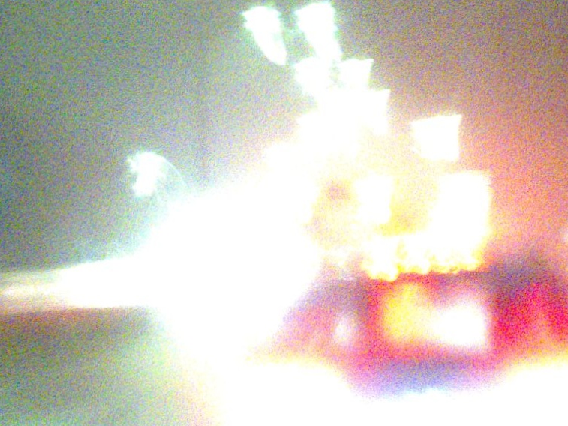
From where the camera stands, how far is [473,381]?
9866mm

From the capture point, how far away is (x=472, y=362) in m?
9.85

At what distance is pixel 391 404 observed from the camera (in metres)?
9.78

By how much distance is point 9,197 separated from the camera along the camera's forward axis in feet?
123

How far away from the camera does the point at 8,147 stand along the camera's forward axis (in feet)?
124

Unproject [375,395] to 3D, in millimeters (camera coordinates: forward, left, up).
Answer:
(9767, -347, -691)

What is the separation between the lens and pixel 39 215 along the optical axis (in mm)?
37906

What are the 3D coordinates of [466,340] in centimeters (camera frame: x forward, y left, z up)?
(983, -70, -49)

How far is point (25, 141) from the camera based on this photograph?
37722 mm

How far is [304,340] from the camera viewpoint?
32.9 feet

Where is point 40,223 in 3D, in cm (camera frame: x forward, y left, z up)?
(3770, 354, -16)

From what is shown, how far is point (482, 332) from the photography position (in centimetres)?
984
